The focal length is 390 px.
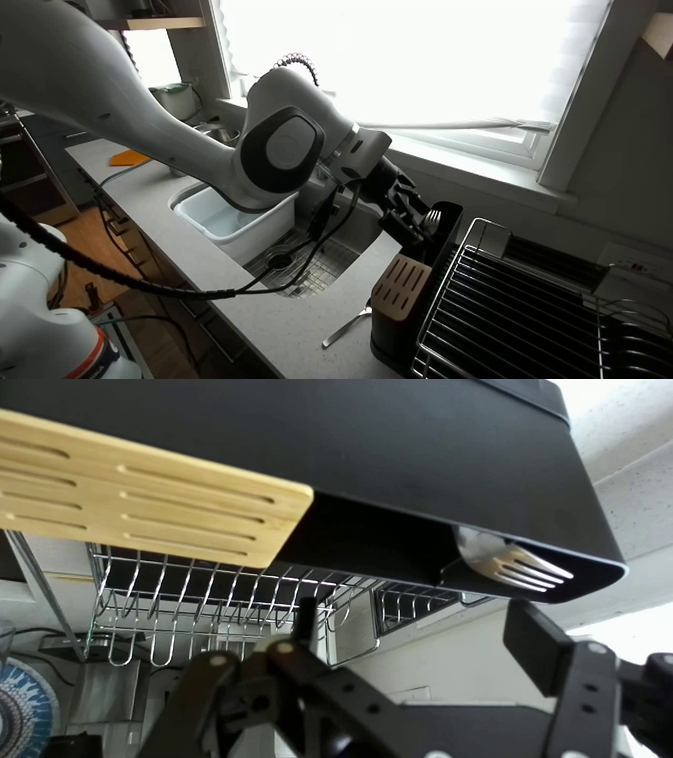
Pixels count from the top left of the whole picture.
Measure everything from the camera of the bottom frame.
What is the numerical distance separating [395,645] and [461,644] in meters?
0.171

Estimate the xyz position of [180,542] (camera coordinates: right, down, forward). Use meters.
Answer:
(-0.061, -0.011, 0.149)

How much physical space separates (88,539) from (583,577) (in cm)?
24.3

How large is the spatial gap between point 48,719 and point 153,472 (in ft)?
3.496

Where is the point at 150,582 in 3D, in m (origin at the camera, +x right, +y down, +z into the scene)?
(-0.211, 0.014, 0.433)

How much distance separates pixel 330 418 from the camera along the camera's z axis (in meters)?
0.146

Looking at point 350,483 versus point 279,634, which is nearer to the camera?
point 350,483

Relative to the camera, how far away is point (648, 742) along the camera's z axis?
0.112m

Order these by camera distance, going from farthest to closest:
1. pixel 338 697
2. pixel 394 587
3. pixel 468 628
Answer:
pixel 468 628 → pixel 394 587 → pixel 338 697

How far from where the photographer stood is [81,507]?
0.414 feet

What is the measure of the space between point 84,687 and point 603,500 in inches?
45.63

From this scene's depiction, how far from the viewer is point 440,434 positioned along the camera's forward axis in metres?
0.175

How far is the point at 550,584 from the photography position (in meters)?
0.209

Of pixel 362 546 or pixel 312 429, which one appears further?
pixel 362 546

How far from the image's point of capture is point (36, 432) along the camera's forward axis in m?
0.099

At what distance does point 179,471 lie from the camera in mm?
114

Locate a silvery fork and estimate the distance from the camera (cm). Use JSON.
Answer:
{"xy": [512, 560], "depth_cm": 18.6}

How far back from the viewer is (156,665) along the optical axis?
1141 mm
